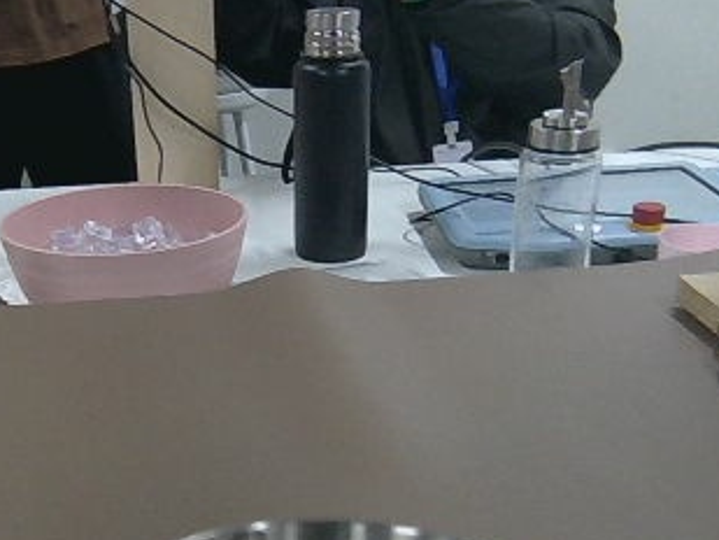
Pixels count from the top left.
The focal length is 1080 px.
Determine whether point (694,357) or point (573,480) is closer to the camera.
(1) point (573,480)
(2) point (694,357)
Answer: (1)
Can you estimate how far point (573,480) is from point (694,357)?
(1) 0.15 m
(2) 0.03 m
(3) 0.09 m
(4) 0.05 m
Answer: (1)
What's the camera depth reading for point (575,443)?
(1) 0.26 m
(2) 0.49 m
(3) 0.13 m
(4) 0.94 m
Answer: (2)
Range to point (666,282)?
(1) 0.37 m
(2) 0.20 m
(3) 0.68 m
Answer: (3)
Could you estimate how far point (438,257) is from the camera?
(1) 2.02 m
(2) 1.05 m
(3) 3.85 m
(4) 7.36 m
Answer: (2)
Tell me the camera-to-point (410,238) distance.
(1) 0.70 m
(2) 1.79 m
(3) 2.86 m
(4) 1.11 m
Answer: (4)
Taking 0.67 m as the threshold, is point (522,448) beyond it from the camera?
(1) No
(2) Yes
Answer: (1)
